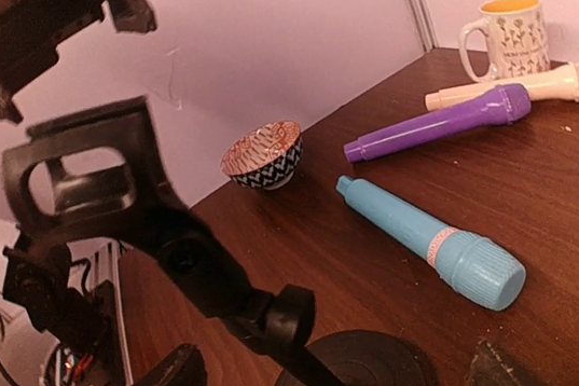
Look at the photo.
TCP correction for the short black stand at (x=387, y=374):
Right 3.6 cm / down 12.3 cm.
forward distance from fingertips along the gripper's pointing direction to the short black stand at (x=387, y=374):
8.0 cm.
forward fingertip travel left to the patterned bowl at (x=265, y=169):
32.8 cm.
sideways move to the patterned bowl:
Left 7.8 cm.
